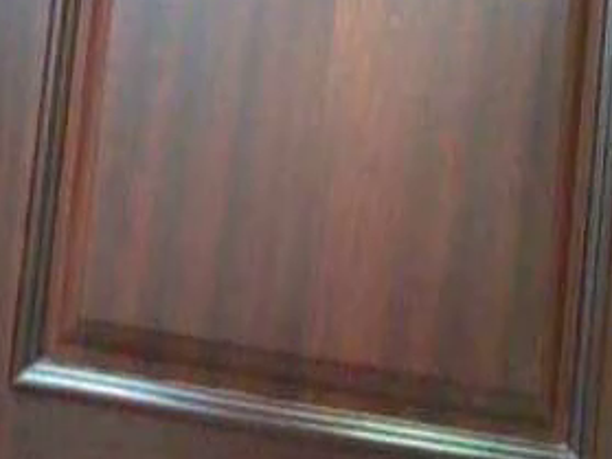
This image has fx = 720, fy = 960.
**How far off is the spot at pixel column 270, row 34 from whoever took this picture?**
I'd estimate 544 millimeters.

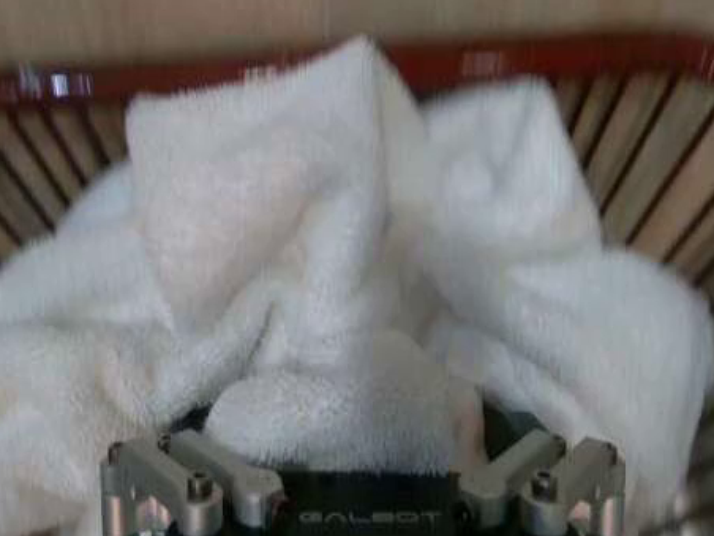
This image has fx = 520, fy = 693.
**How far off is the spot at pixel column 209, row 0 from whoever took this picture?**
I'd estimate 200 millimeters.

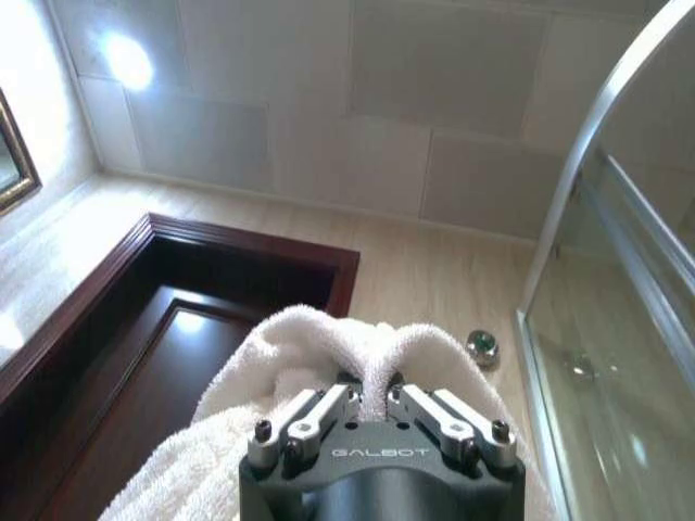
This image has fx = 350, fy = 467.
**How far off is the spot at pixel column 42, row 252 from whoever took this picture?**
I'd estimate 1231 millimeters.

